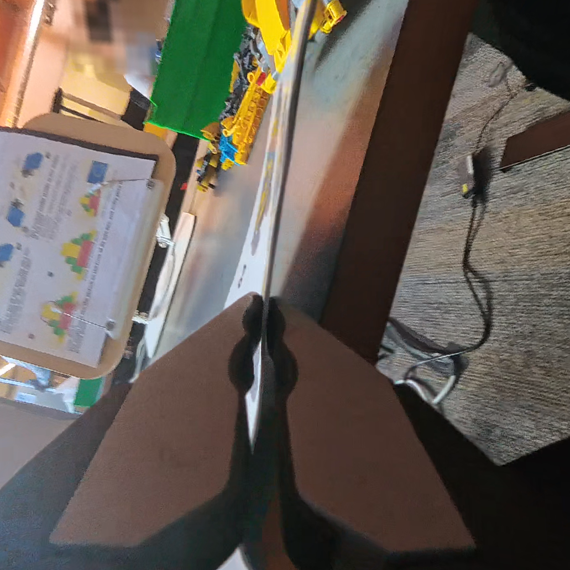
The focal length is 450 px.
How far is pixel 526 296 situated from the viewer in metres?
0.922

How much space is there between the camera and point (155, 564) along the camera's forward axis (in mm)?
58

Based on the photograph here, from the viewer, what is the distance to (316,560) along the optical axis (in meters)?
0.067

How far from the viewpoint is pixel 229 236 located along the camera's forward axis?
402 millimetres

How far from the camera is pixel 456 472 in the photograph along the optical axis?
74 mm

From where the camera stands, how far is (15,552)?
0.187 feet

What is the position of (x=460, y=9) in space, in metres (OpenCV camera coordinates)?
(0.072, -0.111, 0.208)

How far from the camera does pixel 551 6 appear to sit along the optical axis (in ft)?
0.825

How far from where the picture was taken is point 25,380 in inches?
168.35

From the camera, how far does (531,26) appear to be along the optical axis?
0.898 feet
